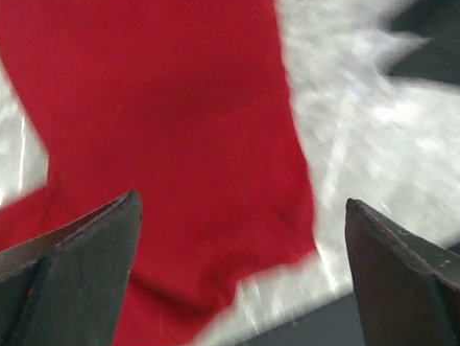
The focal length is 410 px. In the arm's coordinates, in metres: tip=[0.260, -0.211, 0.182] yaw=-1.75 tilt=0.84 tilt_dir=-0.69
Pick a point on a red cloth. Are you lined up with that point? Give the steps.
Red cloth: at (132, 13)
Spot straight below the gripper: (145, 147)
Gap right in the image ~ -0.005 m
Gap up in the image ~ 0.091 m
Image right, in the arm's axes = (cos(yaw), sin(yaw)) = (cos(-1.75), sin(-1.75)) = (-0.178, -0.984)
Image up, in the arm's axes = (-sin(yaw), cos(yaw)) = (0.984, -0.178)
Move = gap right * image right + gap up * image up = -0.005 * (-0.178, -0.984) + 0.091 * (0.984, -0.178) = (0.090, -0.011) m
New position = tip + move = (0.260, -0.211) + (0.090, -0.011) = (0.350, -0.222) m
Distance to move = sqrt(0.090**2 + (-0.011)**2) = 0.091 m
Lined up (within 0.02 m)? 0.091 >= 0.02, so no
